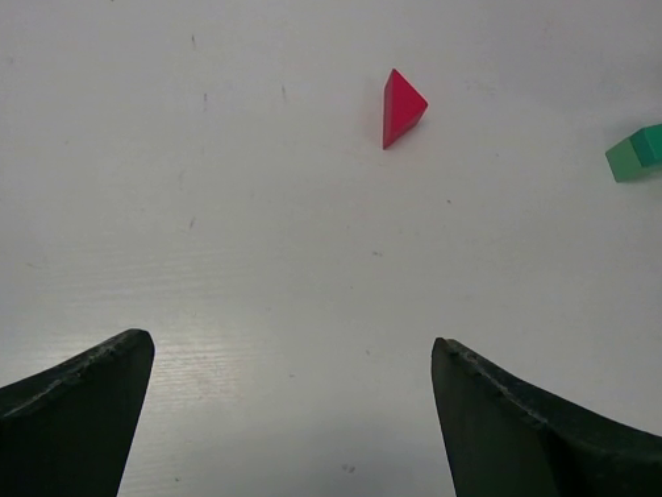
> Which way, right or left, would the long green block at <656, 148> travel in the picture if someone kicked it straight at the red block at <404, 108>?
left
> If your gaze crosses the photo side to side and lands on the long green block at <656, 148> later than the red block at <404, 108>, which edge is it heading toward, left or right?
right
